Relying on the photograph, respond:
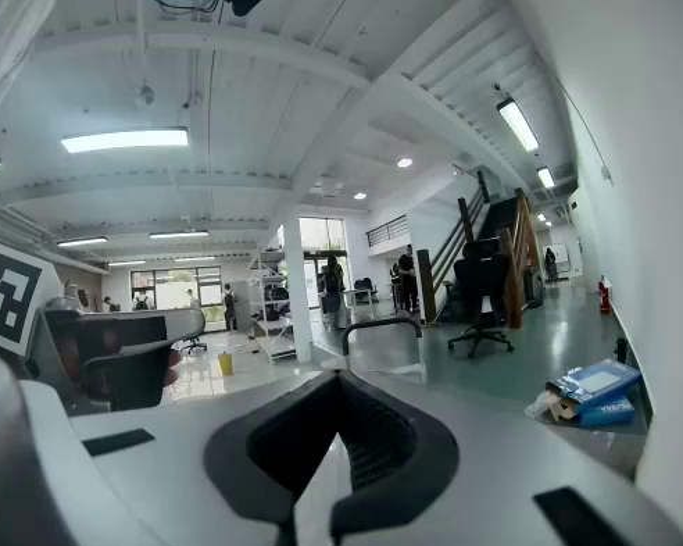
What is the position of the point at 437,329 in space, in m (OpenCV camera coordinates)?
(1.428, 0.849, 2.907)

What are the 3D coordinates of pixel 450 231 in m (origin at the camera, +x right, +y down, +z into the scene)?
(2.265, -0.863, 4.034)

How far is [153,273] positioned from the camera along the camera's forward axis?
14.957ft

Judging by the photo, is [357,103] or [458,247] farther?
[458,247]

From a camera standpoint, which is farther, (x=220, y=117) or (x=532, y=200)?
(x=532, y=200)

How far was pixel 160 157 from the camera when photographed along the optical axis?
1.854 meters

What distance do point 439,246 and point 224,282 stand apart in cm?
527.7

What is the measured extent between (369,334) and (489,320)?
2.224 meters

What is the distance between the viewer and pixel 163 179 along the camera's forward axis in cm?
216.1

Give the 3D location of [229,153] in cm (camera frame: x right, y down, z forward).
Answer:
(-133.6, -142.0, 213.8)

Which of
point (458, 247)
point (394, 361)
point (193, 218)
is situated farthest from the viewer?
point (458, 247)

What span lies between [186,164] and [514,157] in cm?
487.1

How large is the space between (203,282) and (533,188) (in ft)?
28.303

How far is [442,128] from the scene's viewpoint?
1.881 metres

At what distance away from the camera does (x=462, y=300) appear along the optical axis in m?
1.763

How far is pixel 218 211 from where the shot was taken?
3552 millimetres

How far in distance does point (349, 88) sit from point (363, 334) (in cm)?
348.0

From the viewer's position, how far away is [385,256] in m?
6.342

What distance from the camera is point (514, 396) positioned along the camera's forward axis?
94.6cm

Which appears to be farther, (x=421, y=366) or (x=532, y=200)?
(x=532, y=200)

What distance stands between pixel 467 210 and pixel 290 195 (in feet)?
13.027

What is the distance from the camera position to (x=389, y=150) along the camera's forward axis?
3665 mm

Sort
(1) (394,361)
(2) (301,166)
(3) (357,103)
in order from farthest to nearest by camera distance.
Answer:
(2) (301,166) → (1) (394,361) → (3) (357,103)
